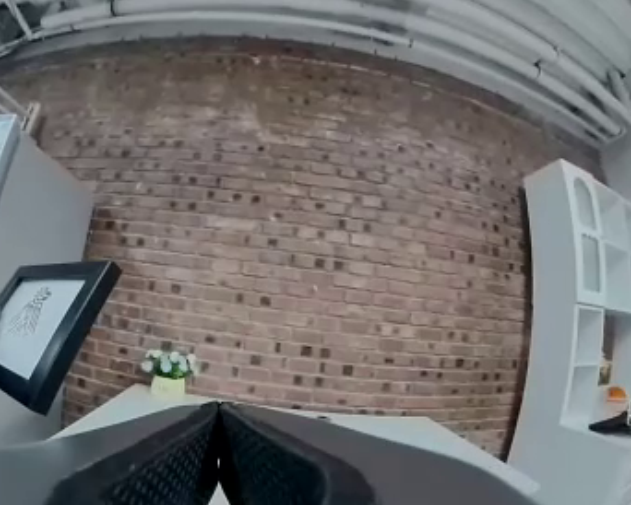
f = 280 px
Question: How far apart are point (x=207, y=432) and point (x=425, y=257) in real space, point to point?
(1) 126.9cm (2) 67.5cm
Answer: (1)

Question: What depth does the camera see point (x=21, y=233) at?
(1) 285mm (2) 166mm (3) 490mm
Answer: (3)

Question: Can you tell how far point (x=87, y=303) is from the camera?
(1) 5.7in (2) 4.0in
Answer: (1)

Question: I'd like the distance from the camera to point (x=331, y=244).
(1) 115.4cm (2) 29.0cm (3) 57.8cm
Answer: (1)

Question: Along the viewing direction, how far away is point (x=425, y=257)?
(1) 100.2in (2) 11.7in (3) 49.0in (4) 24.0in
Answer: (3)

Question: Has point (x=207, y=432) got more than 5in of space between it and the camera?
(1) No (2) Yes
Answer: (1)

